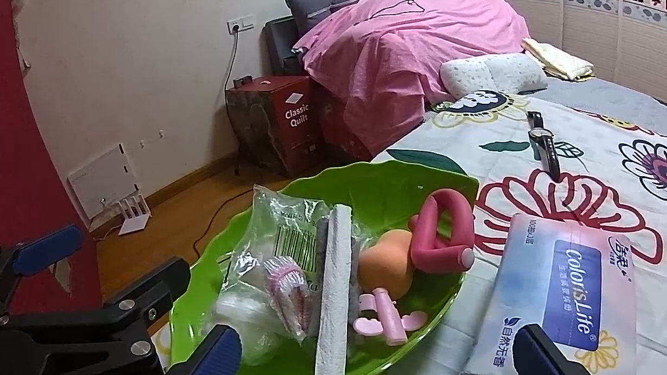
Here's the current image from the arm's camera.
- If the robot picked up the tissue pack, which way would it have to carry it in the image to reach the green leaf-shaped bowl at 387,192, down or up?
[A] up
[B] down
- A
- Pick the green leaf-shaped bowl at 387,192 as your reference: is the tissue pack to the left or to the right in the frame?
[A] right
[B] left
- A
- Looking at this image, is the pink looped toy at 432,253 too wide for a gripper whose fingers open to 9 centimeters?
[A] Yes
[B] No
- B
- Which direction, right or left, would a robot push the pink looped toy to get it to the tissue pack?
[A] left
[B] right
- B
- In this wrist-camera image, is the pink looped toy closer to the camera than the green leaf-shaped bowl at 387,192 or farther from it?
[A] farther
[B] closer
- B
